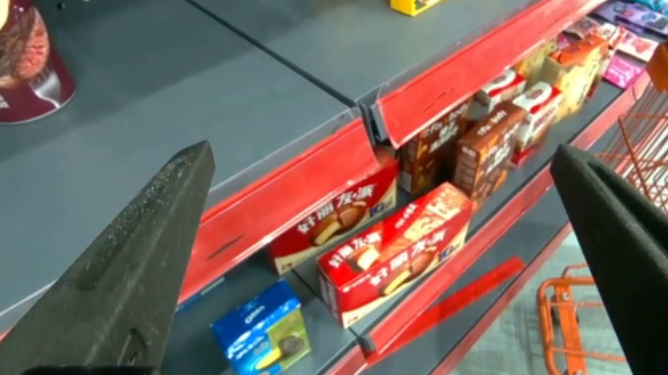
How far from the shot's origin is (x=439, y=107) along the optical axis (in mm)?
337

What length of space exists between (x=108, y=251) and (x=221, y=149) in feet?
0.643

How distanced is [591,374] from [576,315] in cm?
12.3

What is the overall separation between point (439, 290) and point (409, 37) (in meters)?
0.428

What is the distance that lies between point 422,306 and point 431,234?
0.397ft

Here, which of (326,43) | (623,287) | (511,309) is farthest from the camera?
(511,309)

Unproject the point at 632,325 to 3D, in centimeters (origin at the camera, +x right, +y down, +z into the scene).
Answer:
(6.2, 2.9, 9.0)

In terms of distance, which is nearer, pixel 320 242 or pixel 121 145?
pixel 121 145

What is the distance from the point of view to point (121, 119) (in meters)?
0.305

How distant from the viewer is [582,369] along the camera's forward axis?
2.972 feet

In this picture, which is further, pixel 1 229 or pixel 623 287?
pixel 1 229

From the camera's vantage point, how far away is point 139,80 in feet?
1.097

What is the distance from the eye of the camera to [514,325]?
1.055m

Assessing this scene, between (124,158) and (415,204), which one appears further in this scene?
(415,204)

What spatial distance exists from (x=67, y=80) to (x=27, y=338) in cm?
30.4

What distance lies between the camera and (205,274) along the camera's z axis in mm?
253

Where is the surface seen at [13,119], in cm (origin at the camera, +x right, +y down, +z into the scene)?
(-21.7, -4.7, 30.3)

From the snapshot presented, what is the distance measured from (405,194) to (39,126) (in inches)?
22.33

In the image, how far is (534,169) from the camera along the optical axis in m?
0.770

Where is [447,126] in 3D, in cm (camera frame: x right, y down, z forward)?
(18.0, -9.7, 69.9)

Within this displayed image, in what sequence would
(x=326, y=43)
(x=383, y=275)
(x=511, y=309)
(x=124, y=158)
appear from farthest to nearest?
(x=511, y=309) → (x=383, y=275) → (x=326, y=43) → (x=124, y=158)

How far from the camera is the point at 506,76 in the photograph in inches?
29.00

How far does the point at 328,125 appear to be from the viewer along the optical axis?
0.953 ft
